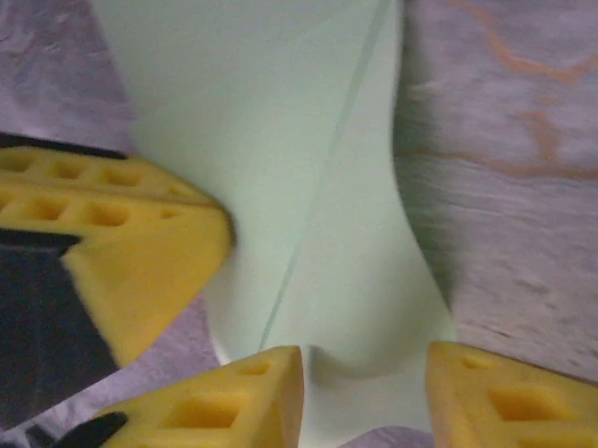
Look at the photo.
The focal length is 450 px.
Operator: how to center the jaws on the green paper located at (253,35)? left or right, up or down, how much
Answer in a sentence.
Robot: The in-plane displacement between the gripper axis and the green paper amounts to 25 mm left and 62 mm up.
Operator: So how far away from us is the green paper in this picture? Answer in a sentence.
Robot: The green paper has a depth from the camera of 98 mm.
